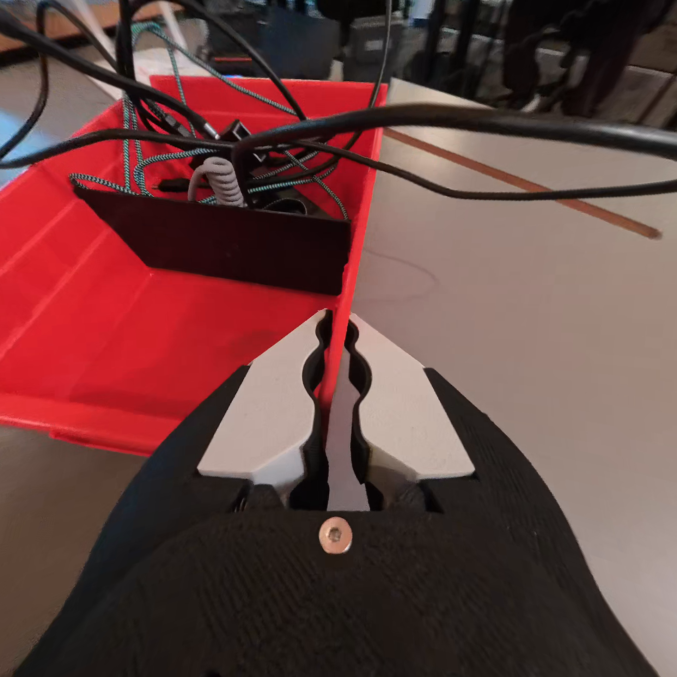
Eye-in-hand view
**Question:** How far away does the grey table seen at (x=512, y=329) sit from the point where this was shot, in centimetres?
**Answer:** 23.2cm.

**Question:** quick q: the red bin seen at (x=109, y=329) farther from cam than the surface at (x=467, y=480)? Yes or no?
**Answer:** Yes.

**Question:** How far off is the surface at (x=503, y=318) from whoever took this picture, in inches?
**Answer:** 9.4in.

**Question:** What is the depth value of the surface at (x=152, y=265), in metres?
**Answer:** 0.253m.

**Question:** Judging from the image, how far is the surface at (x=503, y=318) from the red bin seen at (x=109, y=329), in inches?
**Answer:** 12.6in.

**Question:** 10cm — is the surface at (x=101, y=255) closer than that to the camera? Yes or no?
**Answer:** No.

